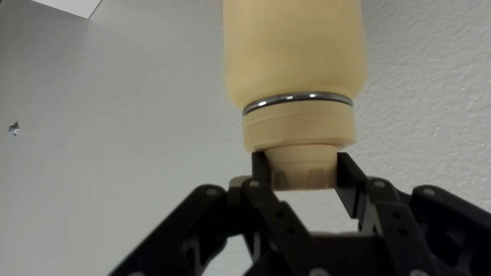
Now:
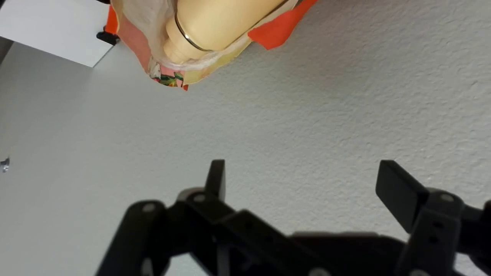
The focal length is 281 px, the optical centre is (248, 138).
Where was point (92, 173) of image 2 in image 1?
[104, 113]
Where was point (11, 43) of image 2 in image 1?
out of view
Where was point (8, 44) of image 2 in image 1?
out of view
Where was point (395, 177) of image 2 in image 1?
on the gripper
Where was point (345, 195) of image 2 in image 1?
hidden
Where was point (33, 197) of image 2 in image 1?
[50, 148]
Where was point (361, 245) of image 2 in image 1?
on the gripper
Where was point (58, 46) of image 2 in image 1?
out of view
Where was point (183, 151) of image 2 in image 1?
[185, 73]
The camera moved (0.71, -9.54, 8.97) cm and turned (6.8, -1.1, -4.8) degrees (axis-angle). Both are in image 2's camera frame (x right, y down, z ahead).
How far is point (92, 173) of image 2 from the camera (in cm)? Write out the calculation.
In image 1: (104, 113)
Lens distortion: small
Without the rotation = (104, 113) rotated by (-6.8, 1.1, 4.8) degrees = (113, 135)
Disparity in y = 135 - 173 = -38 px
Pixels from centre = 135 - 138 = -3 px
Depth = (focal length · move down - pixels from centre · move ahead) / disparity = (281 · (-9.54) - (-3) · 8.97) / (-38) = (-2680.74 - (-26.91)) / (-38) = -2653.83 / (-38) = 69.8 cm
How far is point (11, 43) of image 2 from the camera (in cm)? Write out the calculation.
In image 1: out of view, so can't triangulate
Estimated depth ≈ 173.0 cm
